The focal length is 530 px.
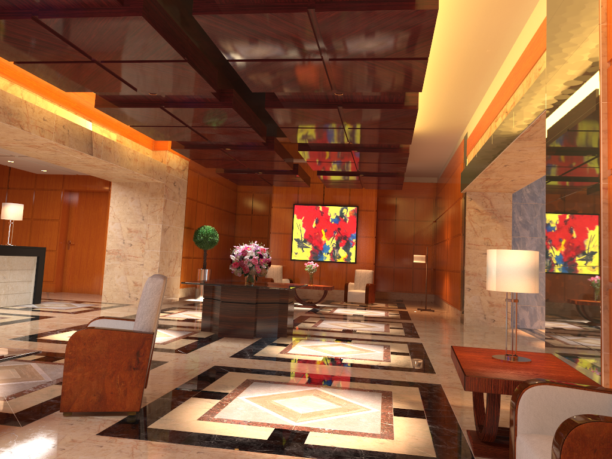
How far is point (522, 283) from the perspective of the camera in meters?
3.47

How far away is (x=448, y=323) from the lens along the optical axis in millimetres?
10882

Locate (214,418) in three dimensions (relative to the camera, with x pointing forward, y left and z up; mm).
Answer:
(3723, 641, -1474)

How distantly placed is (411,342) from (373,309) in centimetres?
563

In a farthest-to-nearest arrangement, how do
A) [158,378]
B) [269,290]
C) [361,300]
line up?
[361,300]
[269,290]
[158,378]

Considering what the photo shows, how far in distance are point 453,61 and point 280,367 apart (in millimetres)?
5113

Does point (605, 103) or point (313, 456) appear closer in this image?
point (313, 456)

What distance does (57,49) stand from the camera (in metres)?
5.77

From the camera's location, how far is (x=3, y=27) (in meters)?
5.25

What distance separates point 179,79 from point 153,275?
11.0 feet

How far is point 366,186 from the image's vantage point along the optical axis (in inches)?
582

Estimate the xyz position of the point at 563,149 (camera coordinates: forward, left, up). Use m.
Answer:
(4.65, -2.26, 0.52)

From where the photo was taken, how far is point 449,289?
13.0 m

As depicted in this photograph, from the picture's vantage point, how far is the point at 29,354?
10.5 feet

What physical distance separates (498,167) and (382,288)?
1011 centimetres

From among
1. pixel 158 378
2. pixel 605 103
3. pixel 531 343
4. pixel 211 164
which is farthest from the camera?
pixel 211 164

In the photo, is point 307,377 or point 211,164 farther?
point 211,164

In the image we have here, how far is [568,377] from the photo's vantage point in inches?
121

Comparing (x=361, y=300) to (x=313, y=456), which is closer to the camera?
(x=313, y=456)

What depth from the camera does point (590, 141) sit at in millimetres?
4014

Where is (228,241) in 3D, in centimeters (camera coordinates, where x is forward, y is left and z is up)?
(1810, 265, -114)

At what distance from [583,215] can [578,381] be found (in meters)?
1.61

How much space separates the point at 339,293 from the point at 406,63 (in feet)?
36.2
